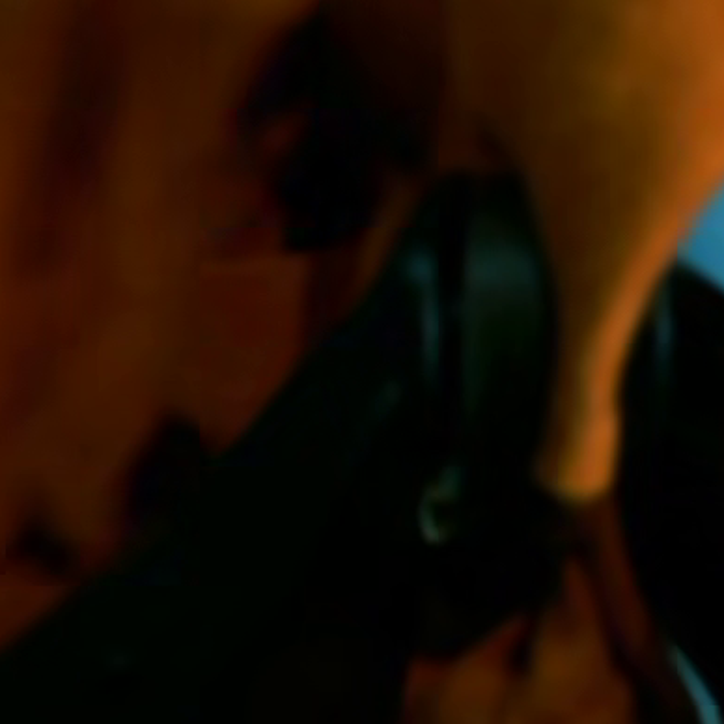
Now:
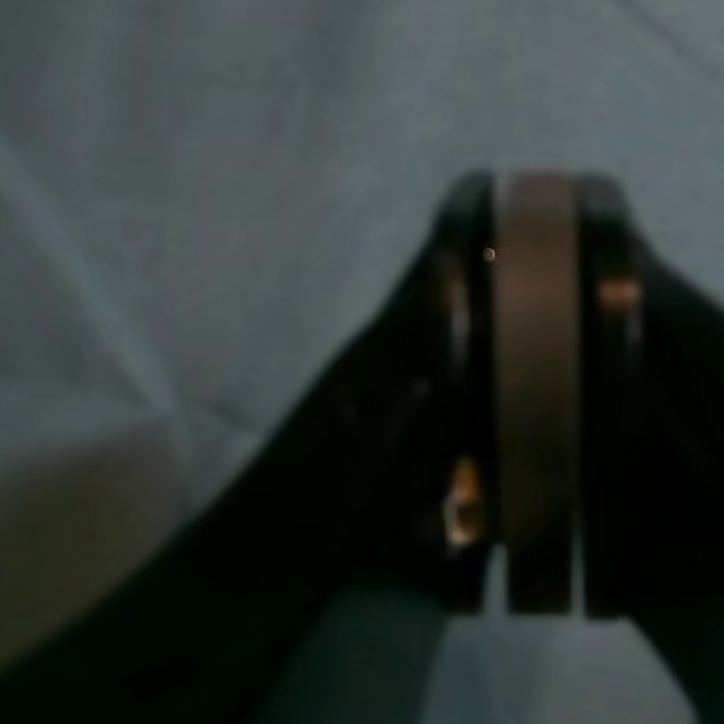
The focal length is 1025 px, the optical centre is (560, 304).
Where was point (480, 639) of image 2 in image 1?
hidden
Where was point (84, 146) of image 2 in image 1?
out of view
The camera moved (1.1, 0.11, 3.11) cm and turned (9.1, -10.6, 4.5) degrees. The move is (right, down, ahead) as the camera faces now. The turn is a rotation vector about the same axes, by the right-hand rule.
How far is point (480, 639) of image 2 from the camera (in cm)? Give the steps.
Match in image 1: hidden, so can't triangulate
Depth ~ 19.5 cm
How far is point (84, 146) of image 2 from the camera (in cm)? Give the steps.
Match in image 1: out of view, so can't triangulate
Depth ~ 21.7 cm
